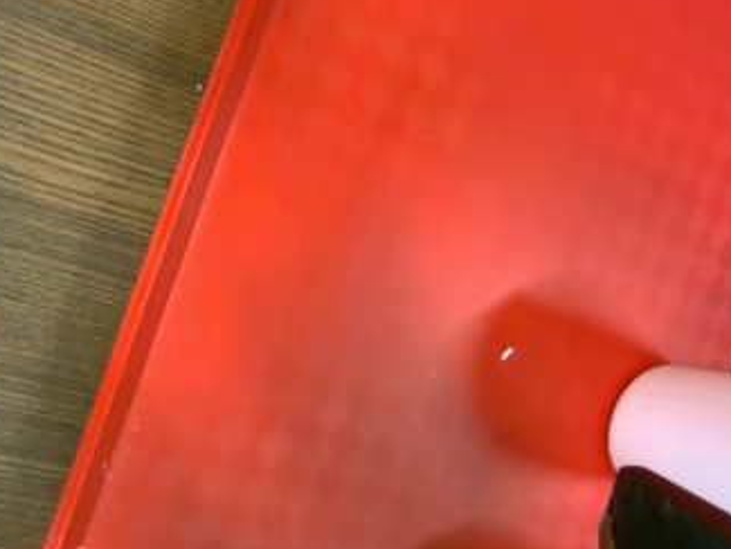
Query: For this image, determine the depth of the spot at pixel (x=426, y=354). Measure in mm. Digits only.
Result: 289
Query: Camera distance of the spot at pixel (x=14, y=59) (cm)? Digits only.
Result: 20.7
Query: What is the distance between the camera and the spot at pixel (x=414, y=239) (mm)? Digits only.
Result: 279
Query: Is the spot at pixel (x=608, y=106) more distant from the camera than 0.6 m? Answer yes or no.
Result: No.
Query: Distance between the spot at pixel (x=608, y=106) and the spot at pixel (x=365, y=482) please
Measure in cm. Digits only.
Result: 18.0
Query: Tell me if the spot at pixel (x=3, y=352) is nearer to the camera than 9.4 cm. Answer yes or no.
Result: No.
